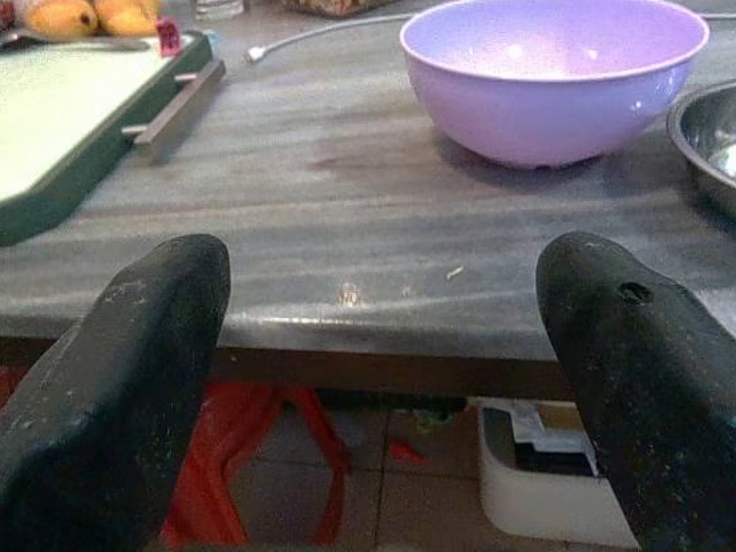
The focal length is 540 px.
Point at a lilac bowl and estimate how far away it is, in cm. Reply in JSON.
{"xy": [486, 87], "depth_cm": 22.4}
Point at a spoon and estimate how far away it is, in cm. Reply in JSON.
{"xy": [15, 39], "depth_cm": 49.4}
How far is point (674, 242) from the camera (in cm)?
22.3
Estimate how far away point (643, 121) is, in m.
0.238
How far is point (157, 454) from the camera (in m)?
0.069
